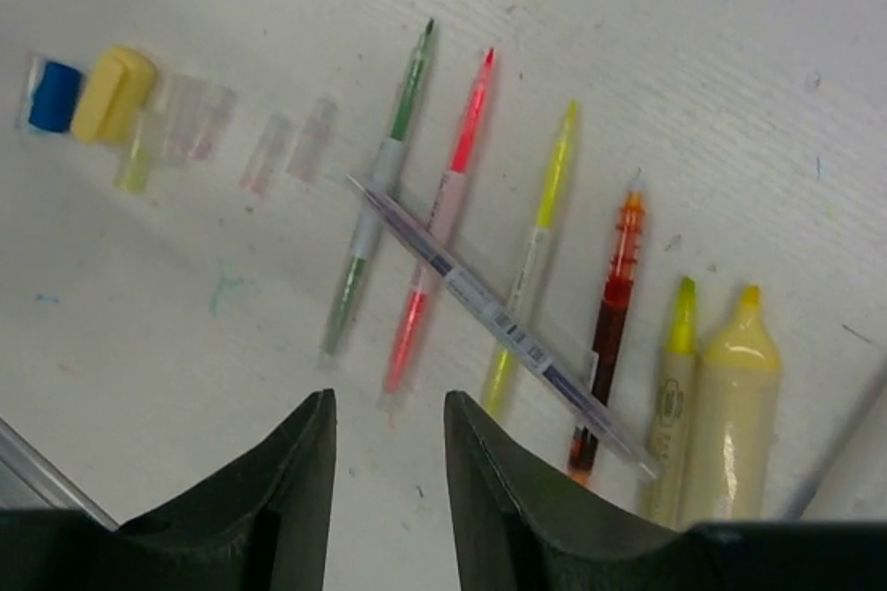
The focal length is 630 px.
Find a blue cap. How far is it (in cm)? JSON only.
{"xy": [55, 96], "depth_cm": 28.9}
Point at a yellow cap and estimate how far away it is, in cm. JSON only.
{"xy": [686, 325], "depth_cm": 21.3}
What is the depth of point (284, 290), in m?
0.273
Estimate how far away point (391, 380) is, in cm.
26.1
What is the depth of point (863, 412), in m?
0.205
